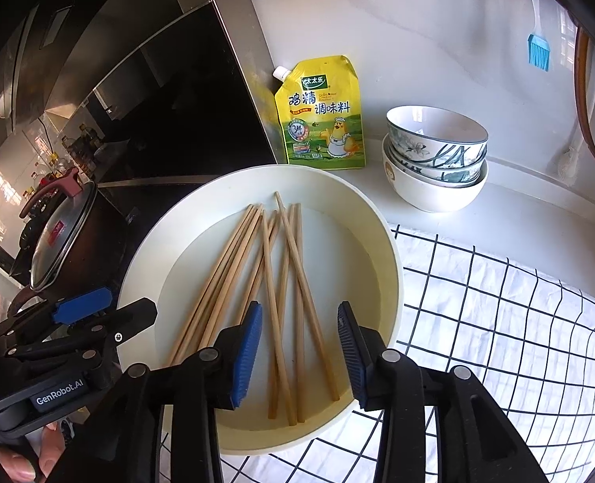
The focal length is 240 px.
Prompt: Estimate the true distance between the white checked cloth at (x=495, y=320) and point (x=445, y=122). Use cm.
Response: Roughly 24.0 cm.

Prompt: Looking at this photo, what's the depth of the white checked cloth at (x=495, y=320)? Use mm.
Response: About 184 mm.

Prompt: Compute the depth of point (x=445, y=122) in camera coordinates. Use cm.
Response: 23.3 cm or so.

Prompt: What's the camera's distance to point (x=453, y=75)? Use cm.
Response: The depth is 20.5 cm.

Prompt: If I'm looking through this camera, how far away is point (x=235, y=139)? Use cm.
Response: Its depth is about 33.7 cm.

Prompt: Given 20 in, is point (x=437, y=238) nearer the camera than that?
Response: Yes

